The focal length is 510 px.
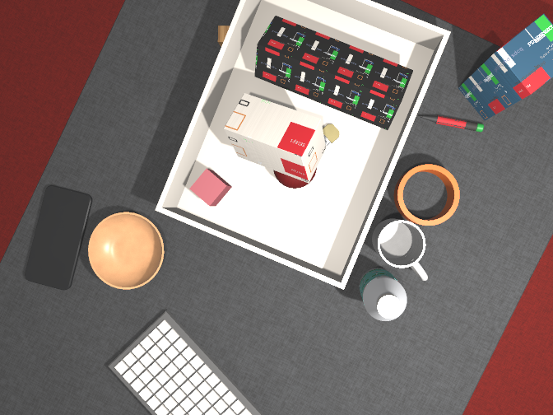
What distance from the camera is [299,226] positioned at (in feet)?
2.648

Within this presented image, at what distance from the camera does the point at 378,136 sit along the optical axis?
0.793m

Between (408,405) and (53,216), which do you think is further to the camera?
(53,216)

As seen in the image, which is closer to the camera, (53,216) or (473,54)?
(473,54)

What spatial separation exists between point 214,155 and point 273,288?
23.4 centimetres

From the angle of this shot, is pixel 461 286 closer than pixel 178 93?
Yes

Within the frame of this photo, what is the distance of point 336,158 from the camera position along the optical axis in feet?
2.626

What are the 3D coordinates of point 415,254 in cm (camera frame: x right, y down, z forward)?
(20.1, 6.7, 72.2)

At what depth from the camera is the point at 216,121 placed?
0.822 meters

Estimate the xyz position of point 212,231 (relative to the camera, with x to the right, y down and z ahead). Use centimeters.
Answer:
(-9.3, 3.5, 75.0)

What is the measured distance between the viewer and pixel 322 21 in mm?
803

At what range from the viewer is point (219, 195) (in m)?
0.785

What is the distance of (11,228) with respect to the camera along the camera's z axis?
1.601 meters

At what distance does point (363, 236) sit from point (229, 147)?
26.1cm

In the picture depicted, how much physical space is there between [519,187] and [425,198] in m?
0.148

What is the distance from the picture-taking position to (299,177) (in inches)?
28.33

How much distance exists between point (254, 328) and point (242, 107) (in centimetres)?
35.2

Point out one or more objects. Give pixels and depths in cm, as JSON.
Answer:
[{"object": "mug", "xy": [400, 244], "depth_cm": 78.8}, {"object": "box", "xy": [331, 72], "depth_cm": 71.2}, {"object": "phone", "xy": [58, 237], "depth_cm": 84.7}]
